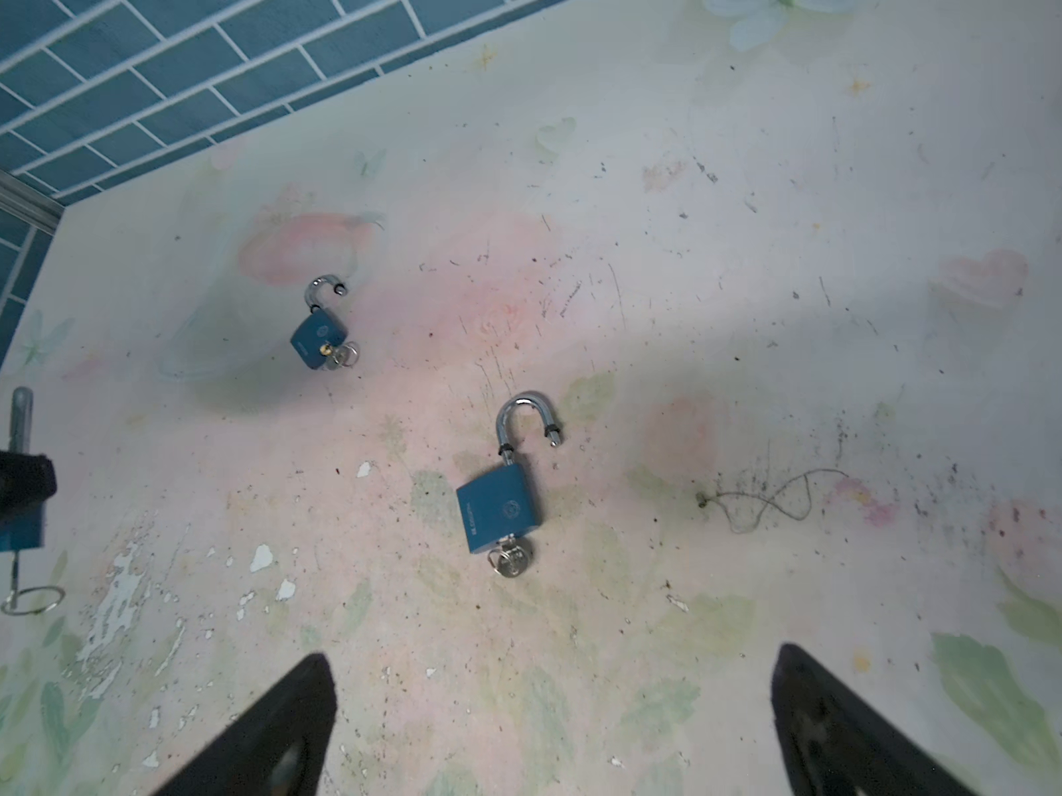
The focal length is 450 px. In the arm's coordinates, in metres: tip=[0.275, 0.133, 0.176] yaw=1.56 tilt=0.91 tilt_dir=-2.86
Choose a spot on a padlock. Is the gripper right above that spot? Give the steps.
Padlock: at (320, 335)
Spot straight below the gripper: (650, 636)
Offset right in the image: about -0.242 m
Offset up in the image: about 0.207 m
Image right, in the arm's axes = (cos(yaw), sin(yaw)) = (cos(1.56), sin(1.56)) = (0.011, 1.000)
Image up, in the arm's axes = (-sin(yaw), cos(yaw)) = (-1.000, 0.011)
Move = offset right * image right + offset up * image up = -0.242 * (0.011, 1.000) + 0.207 * (-1.000, 0.011) = (-0.210, -0.240) m
Goal = tip + move = (0.275, 0.133) + (-0.210, -0.240) = (0.065, -0.107) m
Distance to move = sqrt((-0.210)^2 + (-0.240)^2) = 0.319 m
Lined up (within 0.02 m)? 0.319 >= 0.02, so no
